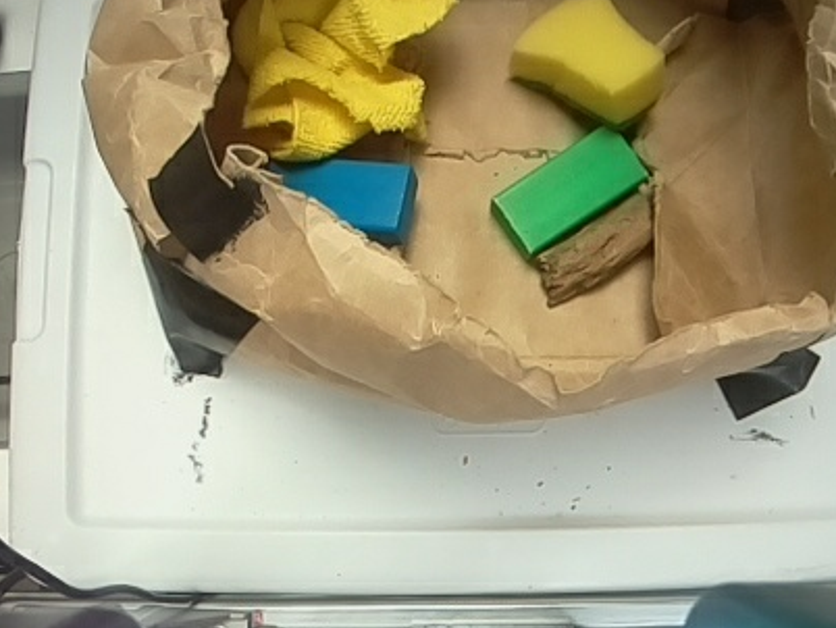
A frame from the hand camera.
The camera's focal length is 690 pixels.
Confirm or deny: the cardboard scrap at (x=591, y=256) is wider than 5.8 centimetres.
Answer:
No
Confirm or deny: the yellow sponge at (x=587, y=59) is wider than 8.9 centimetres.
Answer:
No
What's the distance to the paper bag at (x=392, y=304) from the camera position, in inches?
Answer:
It's roughly 7 inches from the lens.
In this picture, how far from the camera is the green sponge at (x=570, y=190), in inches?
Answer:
Roughly 11 inches.
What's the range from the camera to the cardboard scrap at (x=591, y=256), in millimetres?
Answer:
I'd say 284 millimetres.
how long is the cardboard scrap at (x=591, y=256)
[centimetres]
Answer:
5 centimetres or so.
